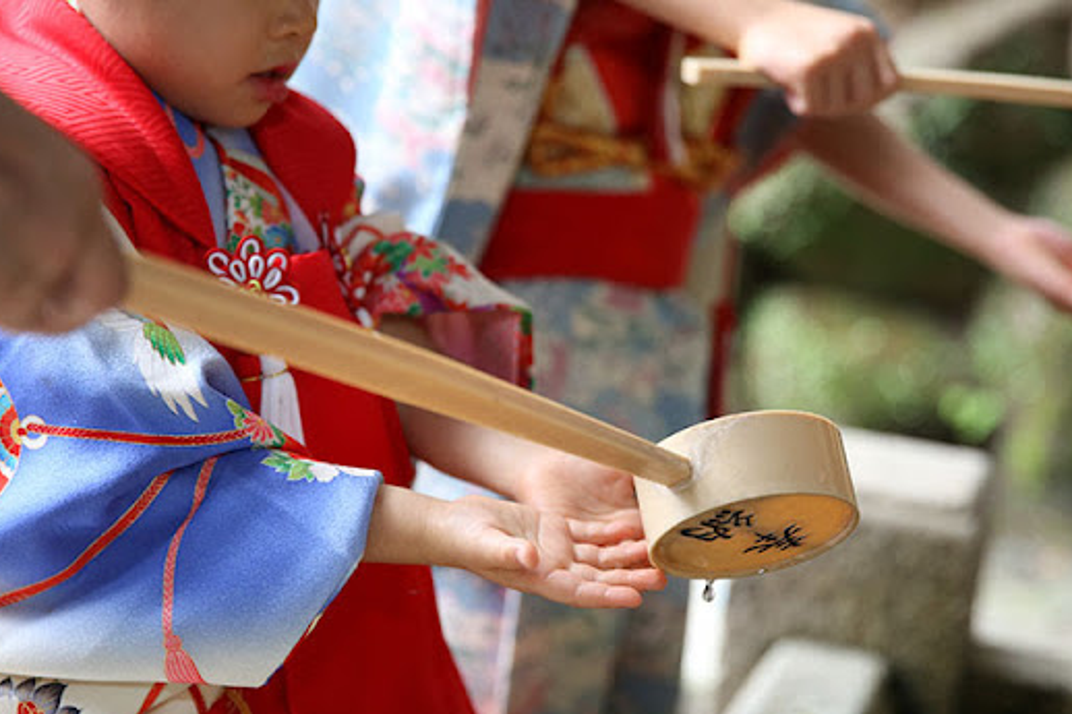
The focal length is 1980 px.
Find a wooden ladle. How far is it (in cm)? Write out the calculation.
Location: (679, 479)
Edges: (133, 280), (853, 528)
Size in pixels = √((853 - 133)² + (528 - 280)²) = 762 px
Real size ≈ 32.7 cm
Distance = focal length × real size / size in pixels = 1980 × 32.7 / 762 = 85.0 cm
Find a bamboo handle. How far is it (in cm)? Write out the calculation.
Location: (388, 367)
Edges: (131, 276), (690, 474)
Size in pixels = √((690 - 131)² + (474 - 276)²) = 593 px
Real size ≈ 22.3 cm
Distance = focal length × real size / size in pixels = 1980 × 22.3 / 593 = 74.5 cm
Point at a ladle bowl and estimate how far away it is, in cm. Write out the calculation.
Location: (750, 495)
Edges: (646, 532), (845, 462)
Size in pixels = √((845 - 646)² + (532 - 462)²) = 211 px
Real size ≈ 9.2 cm
Distance = focal length × real size / size in pixels = 1980 × 9.2 / 211 = 86.3 cm
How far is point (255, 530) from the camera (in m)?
0.845
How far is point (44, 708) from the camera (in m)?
0.851
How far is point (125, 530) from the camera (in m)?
0.837
